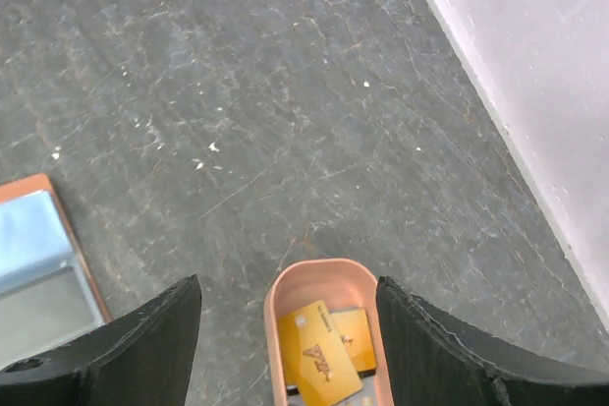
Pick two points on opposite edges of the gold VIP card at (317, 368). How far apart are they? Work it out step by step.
True size ≈ 8.6 cm
Opposite edges: (291, 312), (334, 404)
Size in pixels = √((334 - 291)² + (404 - 312)²) = 102 px
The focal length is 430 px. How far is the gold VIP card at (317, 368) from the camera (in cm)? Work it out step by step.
Depth = focal length × true size / size in pixels = 430 × 8.6 / 102 = 36.3 cm
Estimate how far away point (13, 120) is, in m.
0.39
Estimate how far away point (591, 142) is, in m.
0.46
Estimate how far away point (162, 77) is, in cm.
43.7
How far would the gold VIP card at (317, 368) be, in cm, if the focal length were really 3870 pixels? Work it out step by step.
Depth = focal length × true size / size in pixels = 3870 × 8.6 / 102 = 326.3 cm
